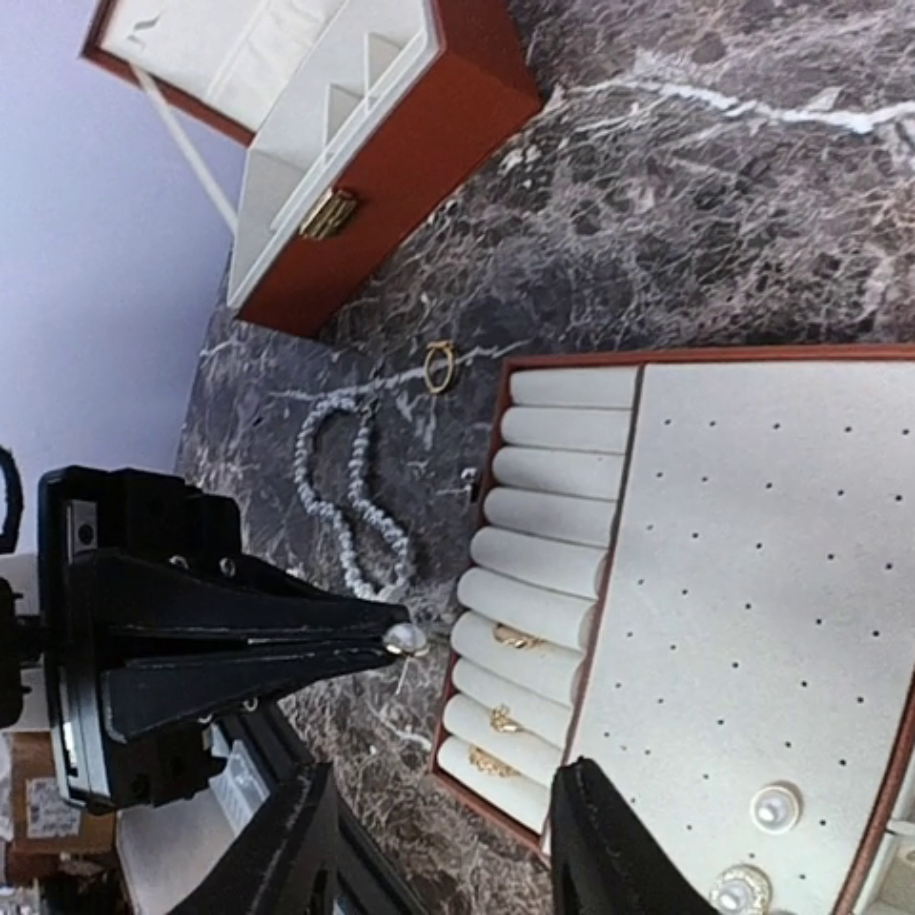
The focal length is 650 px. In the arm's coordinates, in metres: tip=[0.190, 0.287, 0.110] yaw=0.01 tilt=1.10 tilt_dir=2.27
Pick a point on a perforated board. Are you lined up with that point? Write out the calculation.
Perforated board: pixel (771, 586)
Going straight down, the gripper lands at: (705, 733)
Error right in the image: about 0.020 m
Error up in the image: about 0.034 m
Image right, in the arm's axes = (cos(yaw), sin(yaw)) = (cos(0.01), sin(0.01)) = (1.000, 0.010)
Image up, in the arm's axes = (-sin(yaw), cos(yaw)) = (-0.010, 1.000)
Move = error right * image right + error up * image up = 0.020 * (1.000, 0.010) + 0.034 * (-0.010, 1.000) = (0.020, 0.034) m
Goal = tip + move = (0.190, 0.287) + (0.020, 0.034) = (0.210, 0.321) m
Distance to move = sqrt(0.020^2 + 0.034^2) = 0.039 m
Lined up (within 0.02 m)? 0.039 >= 0.02, so no
